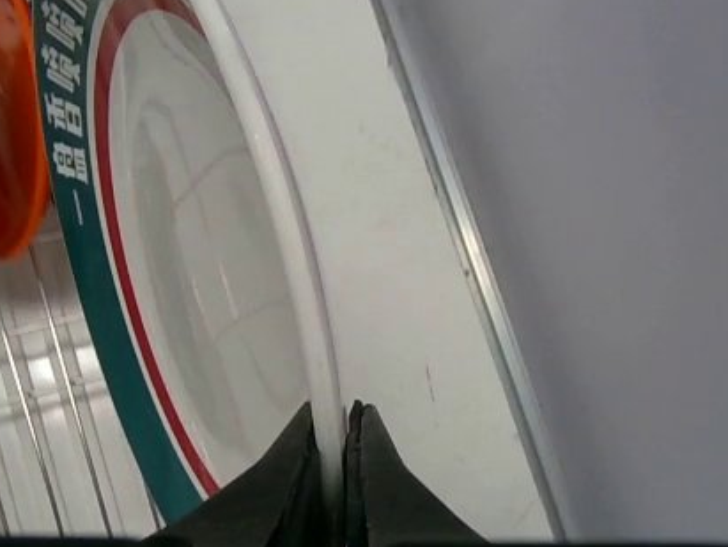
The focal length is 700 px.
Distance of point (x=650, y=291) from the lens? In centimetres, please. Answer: about 42.3 centimetres
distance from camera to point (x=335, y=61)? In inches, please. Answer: about 21.2 inches
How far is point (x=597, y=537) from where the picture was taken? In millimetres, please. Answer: about 508 millimetres
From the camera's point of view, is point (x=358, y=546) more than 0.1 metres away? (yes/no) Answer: no
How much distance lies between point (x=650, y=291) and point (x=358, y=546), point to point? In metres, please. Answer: about 0.393 metres
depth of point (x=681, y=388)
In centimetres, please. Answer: about 41.7 centimetres
